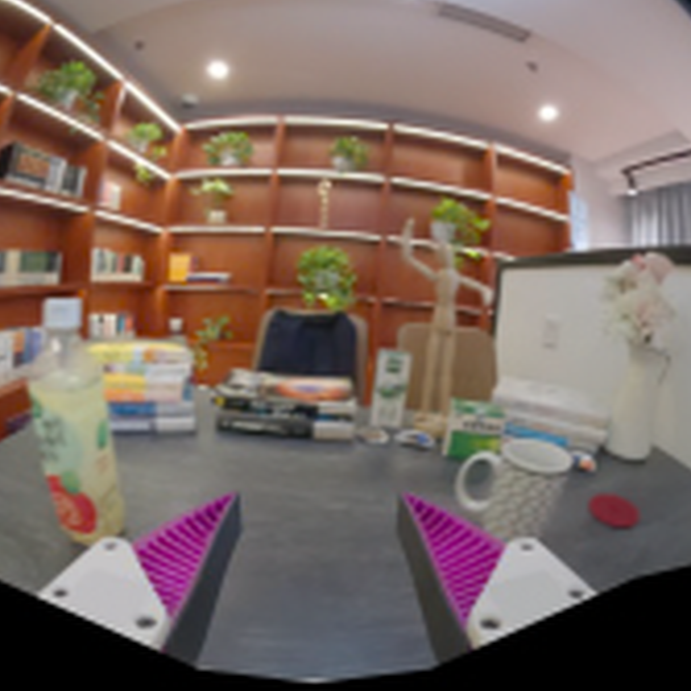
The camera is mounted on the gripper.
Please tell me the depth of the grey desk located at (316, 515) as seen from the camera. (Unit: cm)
34.3

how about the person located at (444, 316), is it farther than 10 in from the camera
yes

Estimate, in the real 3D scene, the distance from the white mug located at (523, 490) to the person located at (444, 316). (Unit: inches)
14.1

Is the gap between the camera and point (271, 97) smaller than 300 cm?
yes

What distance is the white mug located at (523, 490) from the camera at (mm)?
262

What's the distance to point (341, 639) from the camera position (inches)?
7.2

